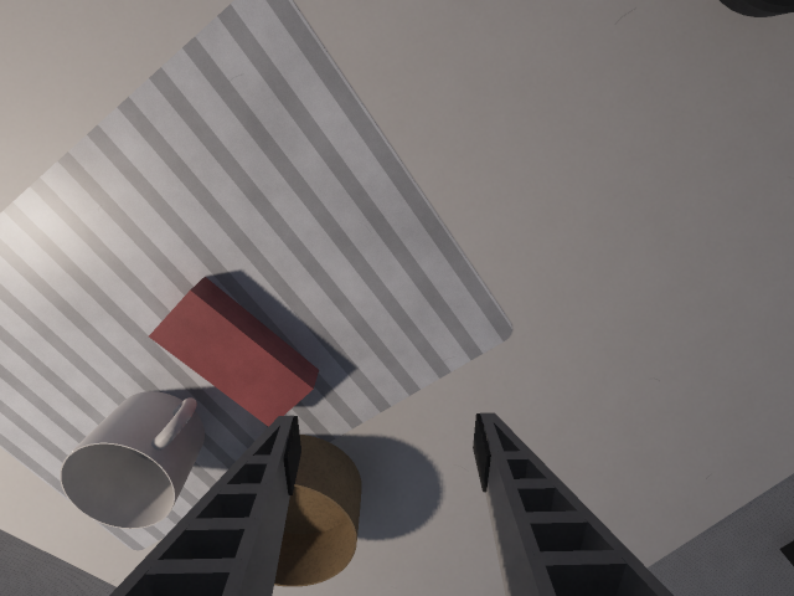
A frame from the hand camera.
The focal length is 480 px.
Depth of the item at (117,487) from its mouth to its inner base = 65 mm
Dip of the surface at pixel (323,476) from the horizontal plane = 90 degrees
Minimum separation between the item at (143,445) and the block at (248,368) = 21 mm
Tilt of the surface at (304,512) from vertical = 90 degrees
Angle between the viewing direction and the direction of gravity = 23 degrees
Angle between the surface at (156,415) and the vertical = 3 degrees
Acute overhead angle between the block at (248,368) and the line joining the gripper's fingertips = 45 degrees
